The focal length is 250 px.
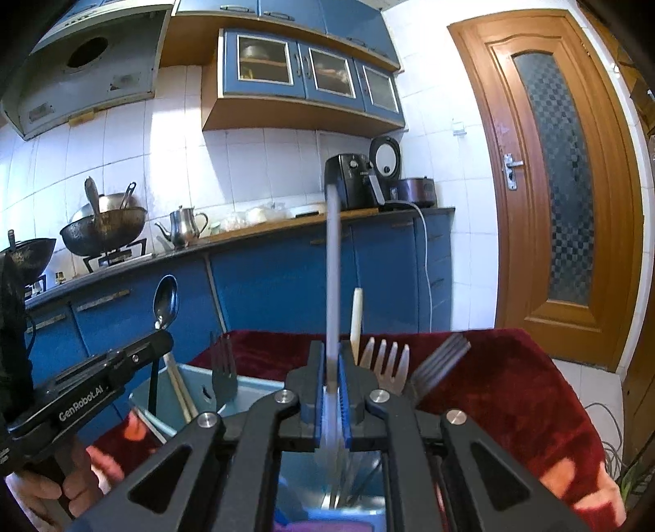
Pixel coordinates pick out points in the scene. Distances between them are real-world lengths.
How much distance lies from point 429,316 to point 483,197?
2.267ft

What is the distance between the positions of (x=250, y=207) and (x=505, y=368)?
1.120m

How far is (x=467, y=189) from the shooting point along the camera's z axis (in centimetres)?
112.1

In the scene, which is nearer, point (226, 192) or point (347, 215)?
point (347, 215)

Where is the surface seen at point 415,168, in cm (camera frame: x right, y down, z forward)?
(52.2, -69.2, 132.3)

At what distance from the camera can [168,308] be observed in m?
0.168

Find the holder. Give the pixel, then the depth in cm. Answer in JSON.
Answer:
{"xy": [192, 393], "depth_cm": 18.0}

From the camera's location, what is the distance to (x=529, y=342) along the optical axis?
11.04 inches

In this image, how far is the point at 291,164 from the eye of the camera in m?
1.176

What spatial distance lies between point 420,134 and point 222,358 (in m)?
1.537

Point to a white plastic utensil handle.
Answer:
(332, 278)

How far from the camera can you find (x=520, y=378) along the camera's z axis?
0.221 metres

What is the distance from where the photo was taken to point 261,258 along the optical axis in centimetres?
63.2

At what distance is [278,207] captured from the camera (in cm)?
99.3

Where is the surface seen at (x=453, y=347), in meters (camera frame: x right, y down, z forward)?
(0.059, 0.030, 0.106)

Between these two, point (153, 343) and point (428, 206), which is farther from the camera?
point (428, 206)

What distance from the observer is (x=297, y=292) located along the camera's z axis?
715 millimetres

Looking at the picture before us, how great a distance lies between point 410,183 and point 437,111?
0.514m

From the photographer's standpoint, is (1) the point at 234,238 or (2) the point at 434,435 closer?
(2) the point at 434,435
